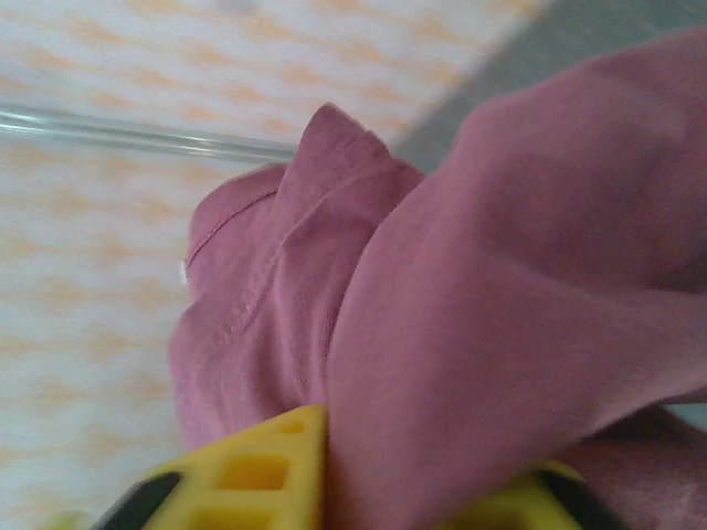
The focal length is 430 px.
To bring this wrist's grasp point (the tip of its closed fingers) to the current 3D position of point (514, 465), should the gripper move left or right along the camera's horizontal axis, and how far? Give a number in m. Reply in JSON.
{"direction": "right", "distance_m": 0.021}

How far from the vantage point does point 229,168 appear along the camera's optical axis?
759 millimetres

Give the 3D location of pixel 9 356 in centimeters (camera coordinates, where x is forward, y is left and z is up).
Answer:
(57.5, 46.9, -12.7)

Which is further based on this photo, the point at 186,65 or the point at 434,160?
the point at 434,160

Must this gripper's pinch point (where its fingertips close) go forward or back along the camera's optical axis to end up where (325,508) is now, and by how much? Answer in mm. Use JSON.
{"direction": "back", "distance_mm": 34}

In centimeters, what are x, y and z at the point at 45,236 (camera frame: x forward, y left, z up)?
(62.7, 45.8, 3.6)

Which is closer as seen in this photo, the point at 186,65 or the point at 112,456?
the point at 186,65

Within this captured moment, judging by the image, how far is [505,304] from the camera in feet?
0.229

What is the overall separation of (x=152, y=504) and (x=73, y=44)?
62.4 cm

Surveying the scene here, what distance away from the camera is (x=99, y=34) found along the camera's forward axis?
497 mm

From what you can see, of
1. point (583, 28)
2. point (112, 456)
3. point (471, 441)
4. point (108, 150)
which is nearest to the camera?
point (471, 441)

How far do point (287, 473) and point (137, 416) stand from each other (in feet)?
2.207

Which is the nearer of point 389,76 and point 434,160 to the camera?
point 389,76

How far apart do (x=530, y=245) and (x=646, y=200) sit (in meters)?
0.026

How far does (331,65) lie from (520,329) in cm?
58.0

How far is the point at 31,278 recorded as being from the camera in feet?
1.994

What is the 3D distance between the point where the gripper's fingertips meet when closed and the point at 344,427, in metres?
0.023

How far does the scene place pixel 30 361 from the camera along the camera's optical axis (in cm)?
58.5

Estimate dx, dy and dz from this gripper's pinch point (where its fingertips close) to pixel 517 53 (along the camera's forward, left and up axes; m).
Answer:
(0.413, -0.188, 0.281)

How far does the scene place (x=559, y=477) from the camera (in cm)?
6.2

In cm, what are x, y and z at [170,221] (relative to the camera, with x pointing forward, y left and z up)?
(70.5, 30.7, 6.6)

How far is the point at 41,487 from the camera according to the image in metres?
0.566

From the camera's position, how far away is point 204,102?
2.105ft

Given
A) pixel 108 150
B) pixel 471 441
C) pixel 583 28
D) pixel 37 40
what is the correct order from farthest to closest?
pixel 108 150 > pixel 37 40 > pixel 583 28 > pixel 471 441

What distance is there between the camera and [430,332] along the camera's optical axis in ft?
0.231

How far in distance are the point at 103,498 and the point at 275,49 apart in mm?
648

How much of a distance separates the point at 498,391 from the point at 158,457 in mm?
703
